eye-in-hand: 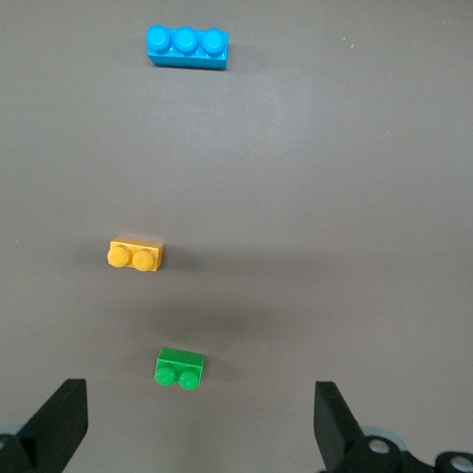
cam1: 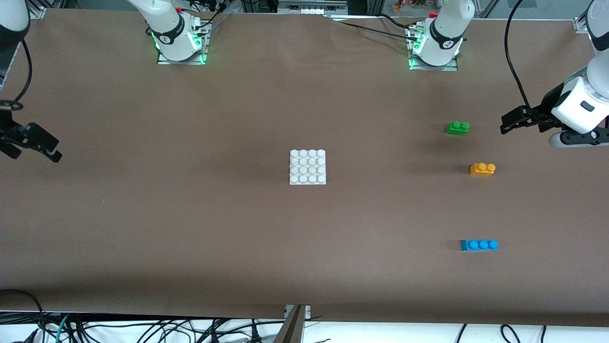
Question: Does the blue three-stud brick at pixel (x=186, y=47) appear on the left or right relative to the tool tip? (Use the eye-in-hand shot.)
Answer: Left.

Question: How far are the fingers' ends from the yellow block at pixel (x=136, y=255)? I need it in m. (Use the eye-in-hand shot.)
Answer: 0.337 m.

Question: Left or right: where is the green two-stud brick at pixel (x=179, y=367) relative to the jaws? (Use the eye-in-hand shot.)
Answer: Left.

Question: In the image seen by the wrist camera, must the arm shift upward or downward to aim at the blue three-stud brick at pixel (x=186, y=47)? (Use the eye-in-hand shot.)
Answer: Up.

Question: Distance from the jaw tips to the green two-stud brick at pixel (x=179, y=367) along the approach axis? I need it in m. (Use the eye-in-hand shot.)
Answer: 0.349 m.

